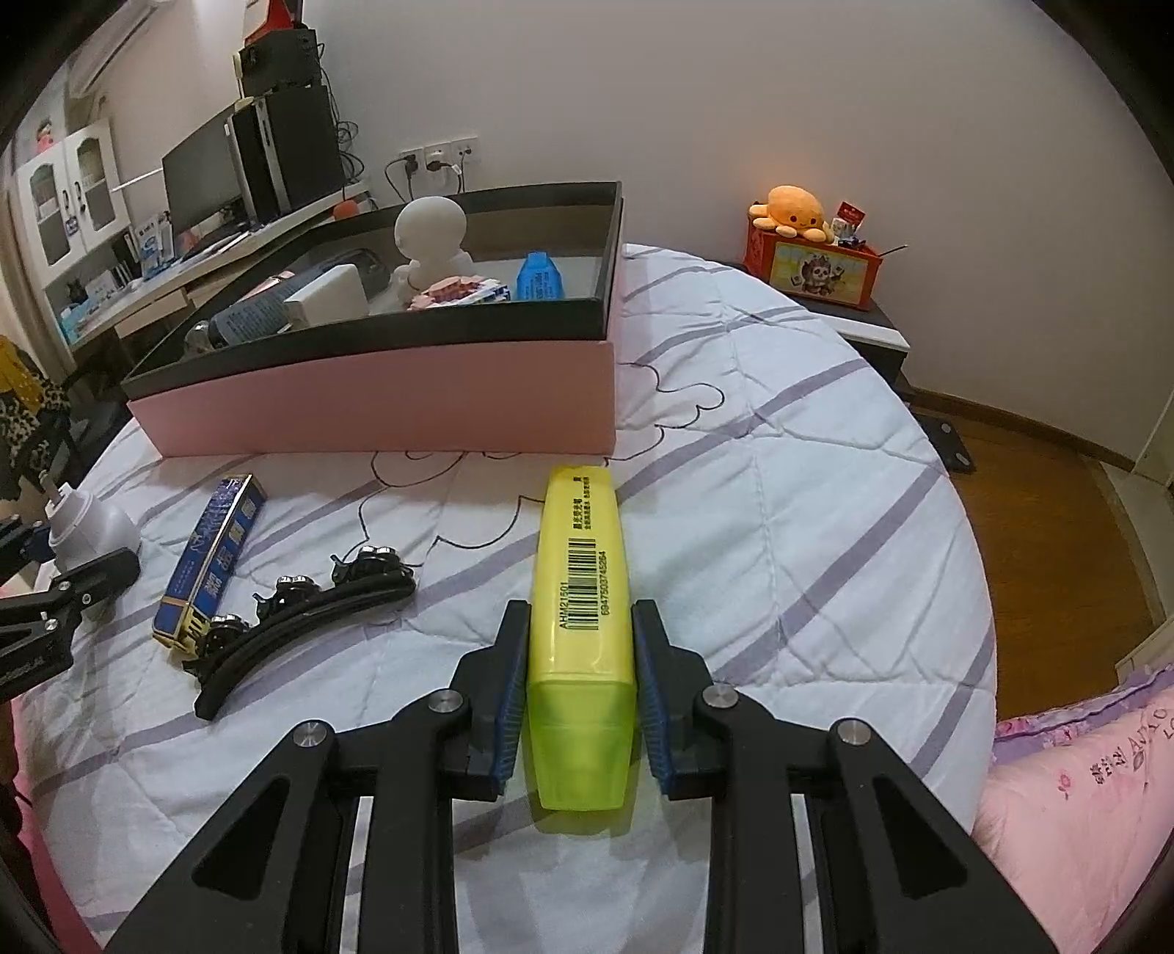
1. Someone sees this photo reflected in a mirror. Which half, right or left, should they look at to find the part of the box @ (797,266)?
left
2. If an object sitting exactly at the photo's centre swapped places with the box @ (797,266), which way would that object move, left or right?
right
